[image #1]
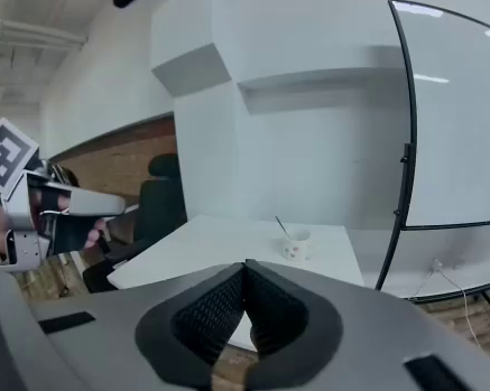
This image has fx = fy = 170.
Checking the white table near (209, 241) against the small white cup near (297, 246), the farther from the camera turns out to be the white table.
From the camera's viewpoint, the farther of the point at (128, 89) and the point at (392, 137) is the point at (128, 89).
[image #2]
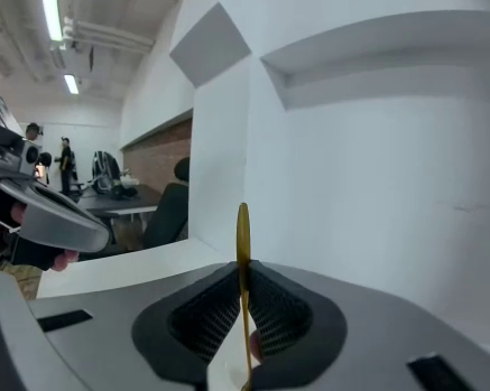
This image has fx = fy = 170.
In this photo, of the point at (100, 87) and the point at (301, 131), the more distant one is the point at (100, 87).
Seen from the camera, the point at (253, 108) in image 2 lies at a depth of 46 centimetres.
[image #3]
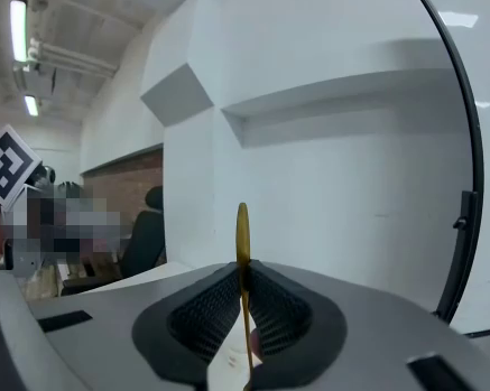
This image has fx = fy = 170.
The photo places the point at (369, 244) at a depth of 50 centimetres.
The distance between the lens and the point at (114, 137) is 154 centimetres.
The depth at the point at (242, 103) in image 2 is 47 centimetres.
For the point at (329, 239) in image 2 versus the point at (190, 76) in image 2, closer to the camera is the point at (329, 239) in image 2.
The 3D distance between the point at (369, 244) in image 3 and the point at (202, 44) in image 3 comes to 96 centimetres.
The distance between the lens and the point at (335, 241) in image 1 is 62 centimetres.
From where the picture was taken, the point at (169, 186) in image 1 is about 113 centimetres away.
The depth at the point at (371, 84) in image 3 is 38 centimetres.
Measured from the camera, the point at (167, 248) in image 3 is 86 centimetres away.
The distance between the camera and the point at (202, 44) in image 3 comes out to 50 centimetres.
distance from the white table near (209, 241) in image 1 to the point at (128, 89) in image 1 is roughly 132 centimetres
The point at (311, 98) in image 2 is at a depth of 48 centimetres.
